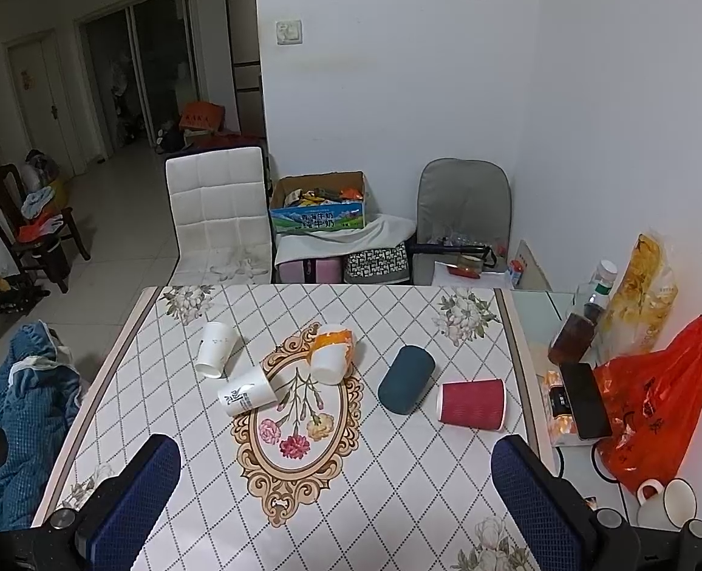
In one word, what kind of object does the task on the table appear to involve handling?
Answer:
Cups
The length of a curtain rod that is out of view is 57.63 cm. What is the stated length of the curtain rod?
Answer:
57.63 cm
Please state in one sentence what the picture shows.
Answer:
The picture shows two dark gripper parts at the near edge of a table with a patterned cloth, on which several cups and a dark rounded object are placed.
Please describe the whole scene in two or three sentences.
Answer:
A table covered with a white, diamond-patterned cloth bearing floral designs holds white cups, a red cup and a dark rounded object, with two gripper parts in the foreground. Beyond the table are a white chair, a grey chair and an open cardboard box against a white wall. To the right are a bottle, a red plastic bag, a dark phone-like object and mugs, while a dim room extends to the left.
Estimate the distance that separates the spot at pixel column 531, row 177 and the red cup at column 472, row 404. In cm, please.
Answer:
104.7 cm
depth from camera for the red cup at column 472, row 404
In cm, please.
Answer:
56.1 cm
